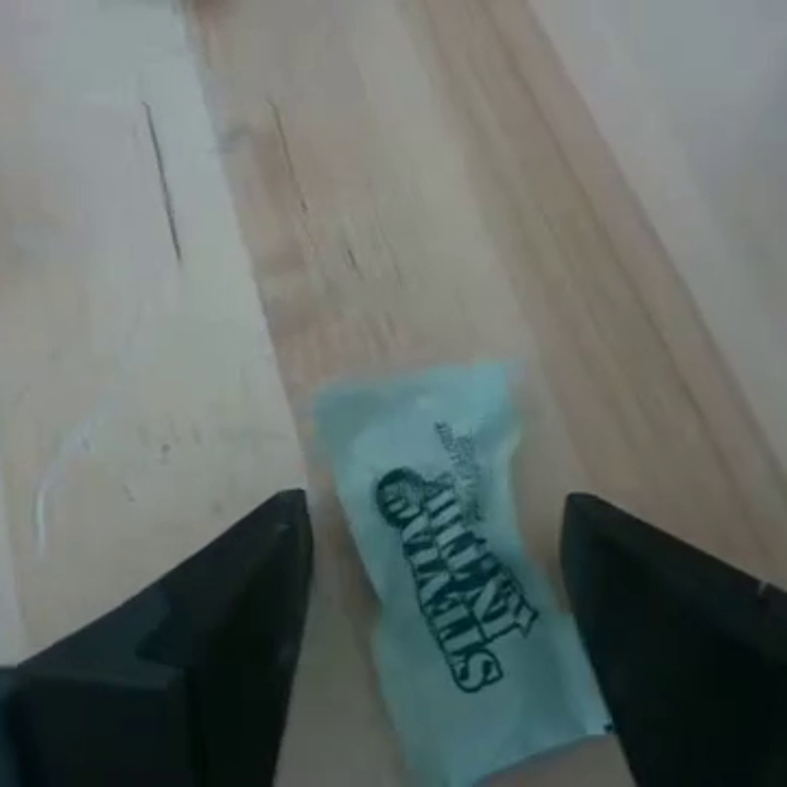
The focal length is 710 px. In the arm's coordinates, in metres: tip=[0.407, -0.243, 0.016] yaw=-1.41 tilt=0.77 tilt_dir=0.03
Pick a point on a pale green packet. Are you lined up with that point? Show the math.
Pale green packet: pixel (490, 696)
Going straight down, the gripper lands at: (439, 523)
Error right in the picture ≈ 0.006 m
Error up in the picture ≈ -0.025 m
Picture right, in the arm's axes = (cos(yaw), sin(yaw)) = (cos(-1.41), sin(-1.41)) = (0.160, -0.987)
Picture up, in the arm's axes = (-sin(yaw), cos(yaw)) = (0.987, 0.160)
Move = error right * picture right + error up * picture up = 0.006 * (0.160, -0.987) + (-0.025) * (0.987, 0.160) = (-0.024, -0.010) m
Goal = tip + move = (0.407, -0.243) + (-0.024, -0.010) = (0.383, -0.253) m
Length of the move = sqrt((-0.024)^2 + (-0.010)^2) = 0.026 m
Lined up (within 0.02 m)? 0.026 >= 0.02, so no
